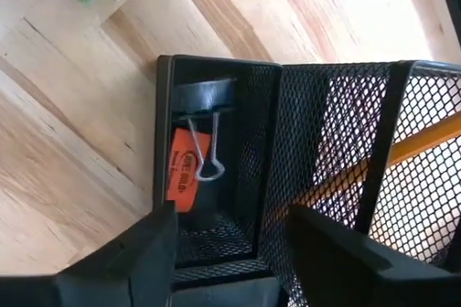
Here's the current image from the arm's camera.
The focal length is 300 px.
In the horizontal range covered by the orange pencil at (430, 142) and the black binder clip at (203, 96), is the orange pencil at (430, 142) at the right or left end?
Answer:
right
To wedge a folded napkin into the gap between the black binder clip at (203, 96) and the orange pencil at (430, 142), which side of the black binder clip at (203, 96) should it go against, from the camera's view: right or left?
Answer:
right
